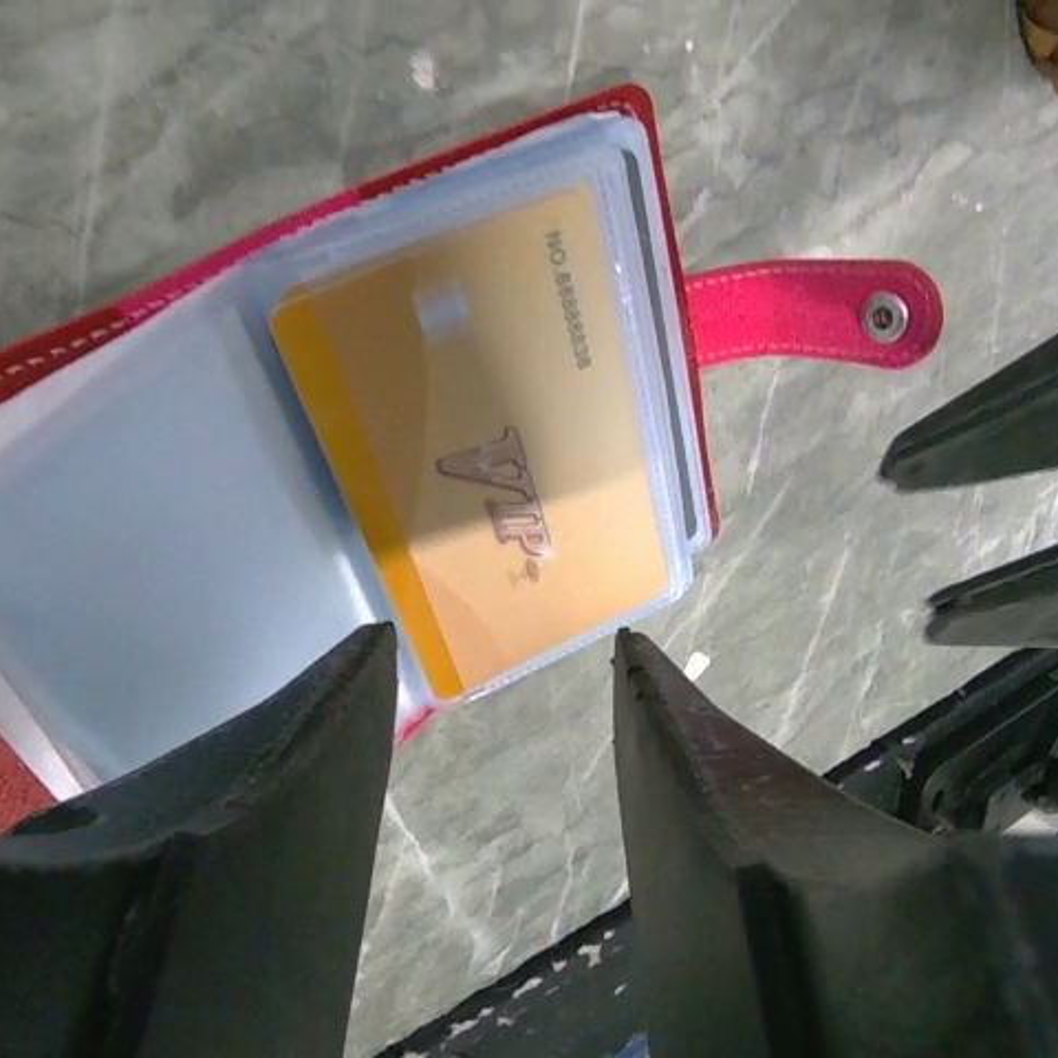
Q: How far do you reckon the red card holder at <834, 309> is from the tan-orange VIP credit card at <457, 358>?
A: around 3.5 inches
Q: Could a parallel gripper set to 1 inch close around the tan-orange VIP credit card? (yes/no)
A: no
Q: Now determine: the red card holder or the tan-orange VIP credit card, which is farther from the camera?
A: the red card holder
